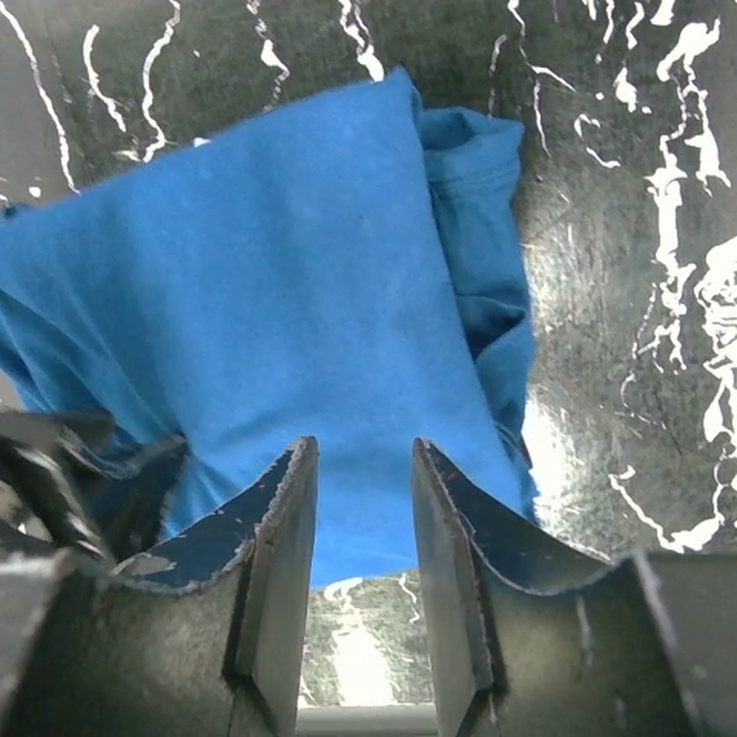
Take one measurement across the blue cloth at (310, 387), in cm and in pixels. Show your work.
Actual span ≈ 18.2 cm
Edges: (212, 143), (384, 572)
Apparent span = √((384 - 212)² + (572 - 143)²) = 462 px
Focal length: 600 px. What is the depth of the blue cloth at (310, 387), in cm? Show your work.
Distance from the camera = focal length · actual span / apparent span = 600 · 18.2 / 462 = 23.6 cm
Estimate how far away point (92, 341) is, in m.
0.25
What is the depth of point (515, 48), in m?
0.22
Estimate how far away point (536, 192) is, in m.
0.23
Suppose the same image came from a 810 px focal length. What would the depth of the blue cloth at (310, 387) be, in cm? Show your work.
Distance from the camera = focal length · actual span / apparent span = 810 · 18.2 / 462 = 31.9 cm
